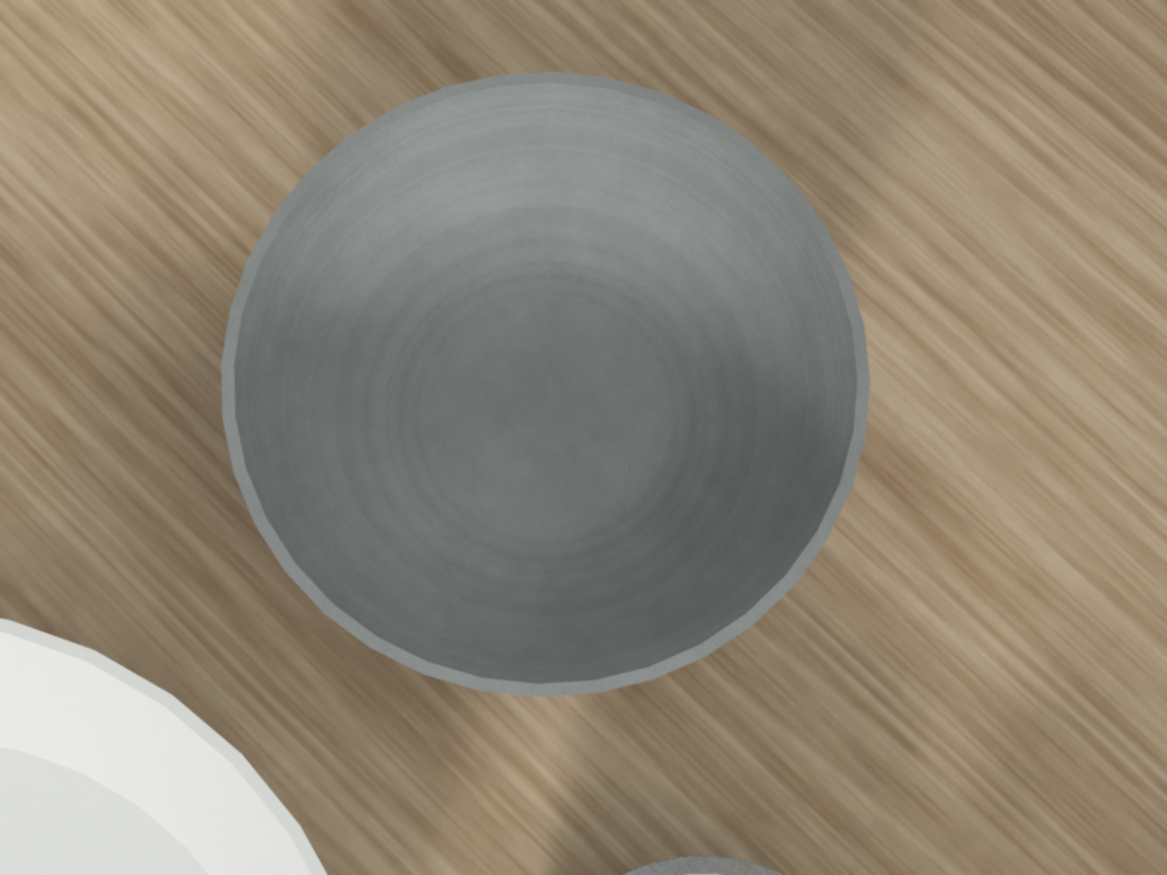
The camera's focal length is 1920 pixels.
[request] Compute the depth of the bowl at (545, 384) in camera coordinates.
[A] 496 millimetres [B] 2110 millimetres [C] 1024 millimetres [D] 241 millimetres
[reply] A
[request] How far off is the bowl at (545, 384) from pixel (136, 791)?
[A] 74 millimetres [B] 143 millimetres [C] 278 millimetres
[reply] B
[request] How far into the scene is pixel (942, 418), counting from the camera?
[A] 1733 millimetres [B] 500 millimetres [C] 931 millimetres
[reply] B
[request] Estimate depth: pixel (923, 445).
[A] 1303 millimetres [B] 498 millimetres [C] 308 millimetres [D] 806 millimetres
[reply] B
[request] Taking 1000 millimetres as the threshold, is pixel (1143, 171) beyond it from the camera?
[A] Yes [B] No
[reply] B
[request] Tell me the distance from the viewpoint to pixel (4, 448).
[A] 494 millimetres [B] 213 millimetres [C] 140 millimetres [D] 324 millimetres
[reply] A
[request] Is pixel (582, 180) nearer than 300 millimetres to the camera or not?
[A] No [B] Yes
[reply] A
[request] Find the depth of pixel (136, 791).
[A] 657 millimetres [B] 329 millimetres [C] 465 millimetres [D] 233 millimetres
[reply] C
